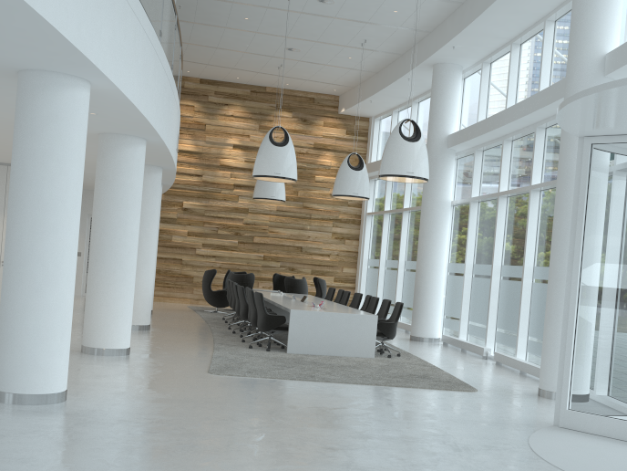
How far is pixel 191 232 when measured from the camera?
24327 mm

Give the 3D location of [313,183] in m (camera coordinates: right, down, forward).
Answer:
(0.02, -1.59, 24.87)

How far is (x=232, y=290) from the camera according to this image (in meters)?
18.2

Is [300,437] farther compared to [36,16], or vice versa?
[300,437]

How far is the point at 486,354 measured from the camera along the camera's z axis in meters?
15.0

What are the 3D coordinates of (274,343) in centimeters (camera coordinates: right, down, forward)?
(-70, 197, 1470)

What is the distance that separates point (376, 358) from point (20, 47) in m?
8.41

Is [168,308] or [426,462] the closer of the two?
[426,462]

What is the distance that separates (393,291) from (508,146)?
25.4 feet

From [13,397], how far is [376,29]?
12546mm

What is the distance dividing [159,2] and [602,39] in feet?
18.9

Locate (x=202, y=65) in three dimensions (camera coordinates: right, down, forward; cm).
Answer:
(-304, -467, 2275)

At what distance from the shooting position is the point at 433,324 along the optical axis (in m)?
17.7

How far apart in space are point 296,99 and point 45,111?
1756 cm

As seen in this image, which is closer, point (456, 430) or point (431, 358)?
point (456, 430)

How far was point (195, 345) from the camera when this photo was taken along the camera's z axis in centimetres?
1354

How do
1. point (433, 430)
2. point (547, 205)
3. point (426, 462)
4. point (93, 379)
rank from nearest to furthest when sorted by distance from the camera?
point (426, 462)
point (433, 430)
point (93, 379)
point (547, 205)

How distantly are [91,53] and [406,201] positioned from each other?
15.3m

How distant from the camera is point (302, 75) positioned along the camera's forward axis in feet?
74.8

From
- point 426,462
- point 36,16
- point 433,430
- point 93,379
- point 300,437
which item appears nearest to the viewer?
point 36,16

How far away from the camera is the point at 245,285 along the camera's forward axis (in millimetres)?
20220

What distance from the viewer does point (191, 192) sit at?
2433 centimetres

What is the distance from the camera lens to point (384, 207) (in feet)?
76.6
